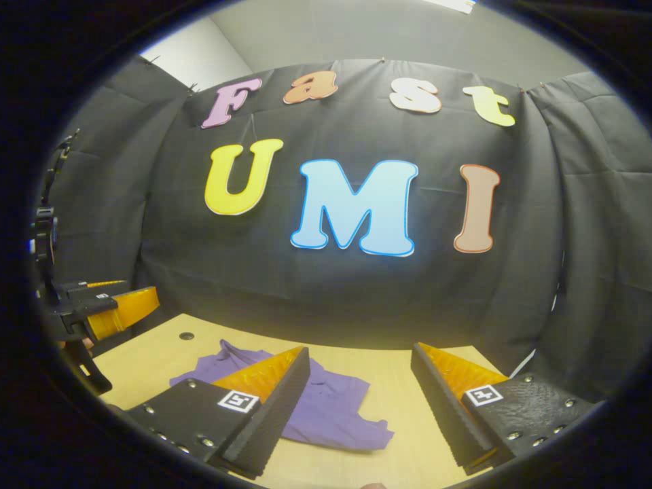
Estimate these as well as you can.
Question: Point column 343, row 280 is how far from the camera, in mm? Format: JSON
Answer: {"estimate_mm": 584}

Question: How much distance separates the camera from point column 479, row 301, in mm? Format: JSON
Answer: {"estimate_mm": 534}

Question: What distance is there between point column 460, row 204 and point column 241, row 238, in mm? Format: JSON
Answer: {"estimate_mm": 670}

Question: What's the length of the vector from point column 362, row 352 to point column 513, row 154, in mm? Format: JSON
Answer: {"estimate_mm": 921}

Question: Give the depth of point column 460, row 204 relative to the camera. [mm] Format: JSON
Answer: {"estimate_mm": 530}

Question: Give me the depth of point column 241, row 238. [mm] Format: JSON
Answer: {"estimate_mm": 652}

